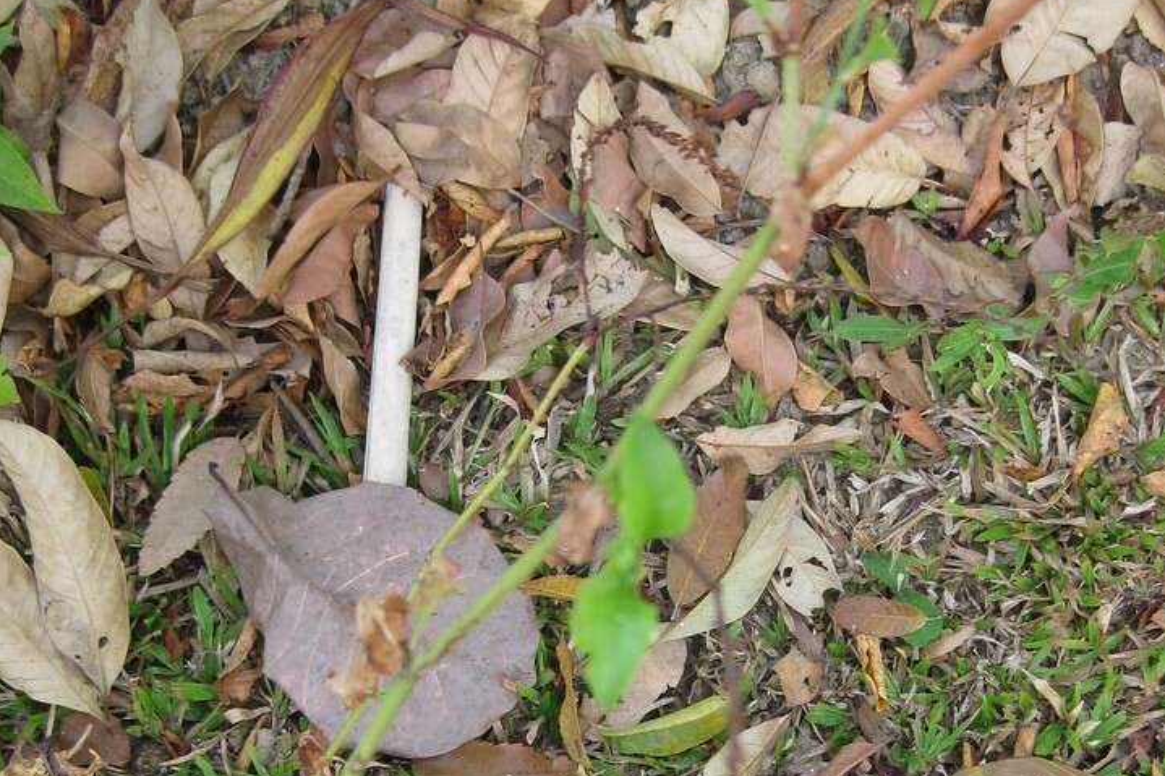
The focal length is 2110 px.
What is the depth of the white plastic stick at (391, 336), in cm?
76.7
